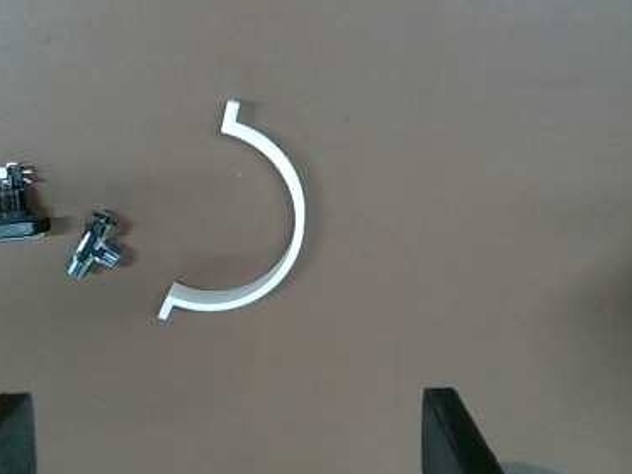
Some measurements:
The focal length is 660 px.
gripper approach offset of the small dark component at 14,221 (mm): 383
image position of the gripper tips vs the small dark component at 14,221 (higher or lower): lower
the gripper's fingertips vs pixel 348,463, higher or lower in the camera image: higher
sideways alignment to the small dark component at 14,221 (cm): left 20.7
